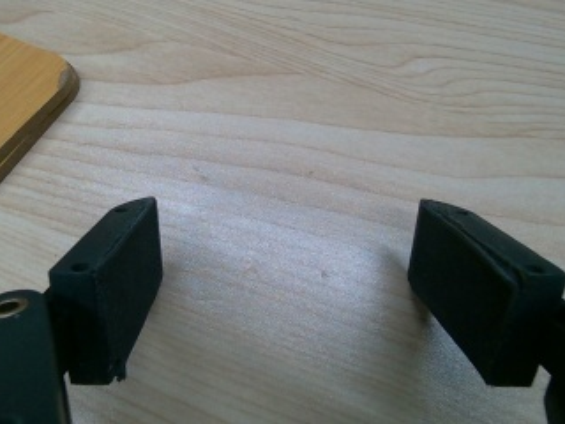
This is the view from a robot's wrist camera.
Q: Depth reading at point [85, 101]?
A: 12.9 cm.
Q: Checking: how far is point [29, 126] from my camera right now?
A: 11.5 cm.
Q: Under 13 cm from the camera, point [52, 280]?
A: Yes.
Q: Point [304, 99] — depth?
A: 13.7 cm.
